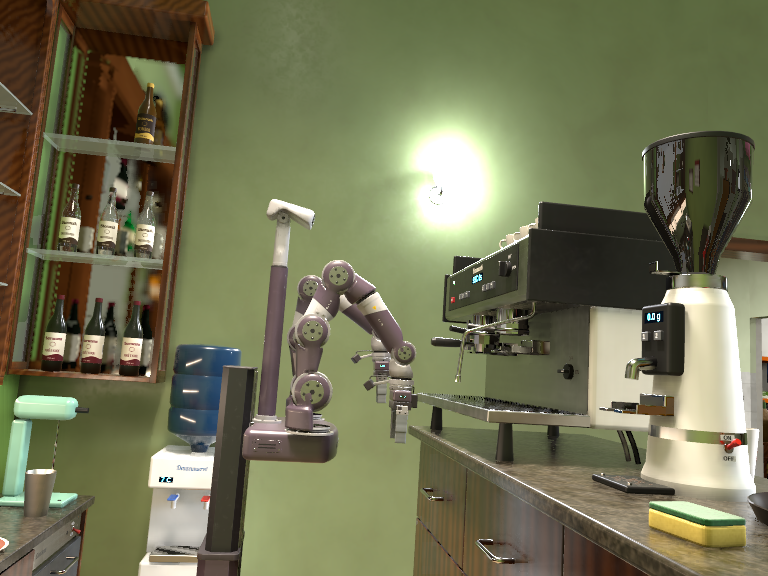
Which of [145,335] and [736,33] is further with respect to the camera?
[736,33]

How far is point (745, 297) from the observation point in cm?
574.3

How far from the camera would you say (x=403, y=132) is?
294.9 centimetres

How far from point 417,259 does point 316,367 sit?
135.4 cm

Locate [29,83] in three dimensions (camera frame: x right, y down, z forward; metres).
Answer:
(-1.325, -0.764, 2.304)

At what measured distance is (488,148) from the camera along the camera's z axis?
3.007 metres

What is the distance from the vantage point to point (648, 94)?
318.0cm

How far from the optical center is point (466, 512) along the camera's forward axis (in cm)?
144.6

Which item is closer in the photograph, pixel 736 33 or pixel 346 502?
pixel 346 502

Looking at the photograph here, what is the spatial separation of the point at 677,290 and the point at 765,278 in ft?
17.224

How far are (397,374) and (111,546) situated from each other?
5.516 ft

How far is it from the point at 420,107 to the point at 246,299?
123.6cm

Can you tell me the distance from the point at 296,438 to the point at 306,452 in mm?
45

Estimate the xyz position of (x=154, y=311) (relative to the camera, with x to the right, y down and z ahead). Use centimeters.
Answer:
(-99.3, 10.2, 266.6)

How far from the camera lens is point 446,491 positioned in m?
1.631

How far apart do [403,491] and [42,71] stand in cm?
224.0

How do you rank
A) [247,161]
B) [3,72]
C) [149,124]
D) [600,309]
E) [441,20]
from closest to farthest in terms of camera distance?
[600,309] → [3,72] → [149,124] → [247,161] → [441,20]

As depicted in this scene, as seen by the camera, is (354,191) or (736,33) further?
(736,33)

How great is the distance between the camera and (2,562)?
1490 millimetres

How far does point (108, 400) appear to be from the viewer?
2.604m

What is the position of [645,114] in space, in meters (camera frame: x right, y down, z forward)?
(1.342, -0.890, 3.164)

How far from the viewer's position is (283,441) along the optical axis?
5.236 ft

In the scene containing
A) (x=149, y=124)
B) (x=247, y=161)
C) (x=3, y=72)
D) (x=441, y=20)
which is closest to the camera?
(x=3, y=72)
